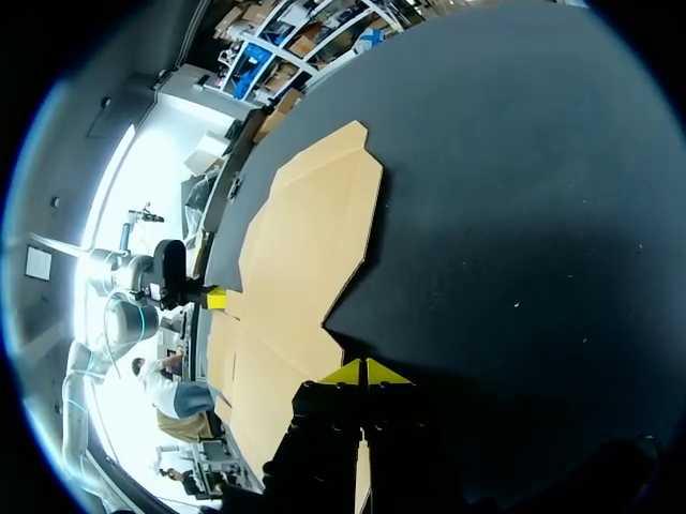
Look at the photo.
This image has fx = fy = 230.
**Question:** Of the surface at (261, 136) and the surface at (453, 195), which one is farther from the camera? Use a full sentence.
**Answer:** In this photo, of the surface at (453, 195) and the surface at (261, 136), the more distant one is the surface at (261, 136).

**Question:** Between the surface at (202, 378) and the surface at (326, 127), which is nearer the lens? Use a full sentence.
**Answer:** Between the surface at (326, 127) and the surface at (202, 378), the one more in the foreground is the surface at (326, 127).

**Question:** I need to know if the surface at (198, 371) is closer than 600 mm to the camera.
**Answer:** no

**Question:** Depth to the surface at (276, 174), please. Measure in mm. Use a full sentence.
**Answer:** The range from the camera to the surface at (276, 174) is 318 mm.

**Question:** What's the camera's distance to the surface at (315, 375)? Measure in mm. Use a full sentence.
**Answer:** Along the camera's viewing axis, the surface at (315, 375) is 139 mm out.

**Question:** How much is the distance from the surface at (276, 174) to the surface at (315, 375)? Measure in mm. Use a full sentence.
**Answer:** The estimated distance from the surface at (315, 375) to the surface at (276, 174) is 308 mm.

